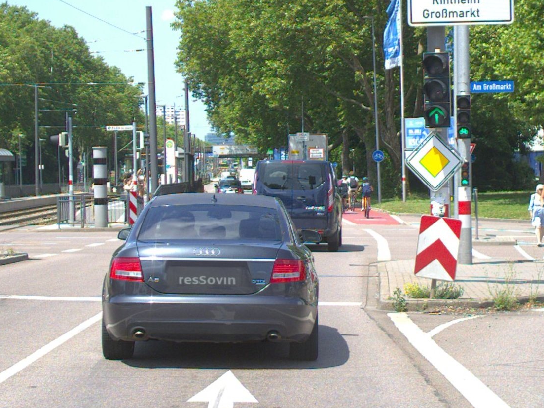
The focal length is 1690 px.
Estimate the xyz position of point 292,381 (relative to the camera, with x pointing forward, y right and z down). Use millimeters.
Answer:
(13005, 161, 1354)

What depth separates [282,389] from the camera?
12.5 meters

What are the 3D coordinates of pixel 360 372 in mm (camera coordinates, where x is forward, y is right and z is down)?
(13716, 719, 1361)

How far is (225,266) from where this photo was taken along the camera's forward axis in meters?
13.2

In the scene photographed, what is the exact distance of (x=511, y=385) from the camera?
12.9 meters

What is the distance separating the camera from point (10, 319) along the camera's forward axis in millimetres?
18408

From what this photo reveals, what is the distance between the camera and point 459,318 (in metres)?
19.8

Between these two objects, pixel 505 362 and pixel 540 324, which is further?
pixel 540 324

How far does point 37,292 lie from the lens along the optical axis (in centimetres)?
2218

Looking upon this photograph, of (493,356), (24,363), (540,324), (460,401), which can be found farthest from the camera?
(540,324)

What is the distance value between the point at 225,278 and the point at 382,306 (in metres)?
7.99

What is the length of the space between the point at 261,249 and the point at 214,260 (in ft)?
1.24

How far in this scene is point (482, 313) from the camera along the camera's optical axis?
20016 mm

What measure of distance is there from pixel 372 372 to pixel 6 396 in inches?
128

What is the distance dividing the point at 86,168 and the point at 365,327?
36944mm

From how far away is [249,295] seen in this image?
522 inches

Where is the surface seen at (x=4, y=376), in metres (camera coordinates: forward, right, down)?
(13.11, -2.07, 1.32)

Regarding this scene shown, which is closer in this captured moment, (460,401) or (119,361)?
(460,401)

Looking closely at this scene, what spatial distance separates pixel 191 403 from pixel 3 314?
789 centimetres

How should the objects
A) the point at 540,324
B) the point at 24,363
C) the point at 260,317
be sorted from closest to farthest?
the point at 260,317 → the point at 24,363 → the point at 540,324

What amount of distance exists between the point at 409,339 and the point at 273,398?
501cm

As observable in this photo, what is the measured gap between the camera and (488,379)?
13.1m

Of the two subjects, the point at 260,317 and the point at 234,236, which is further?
the point at 234,236
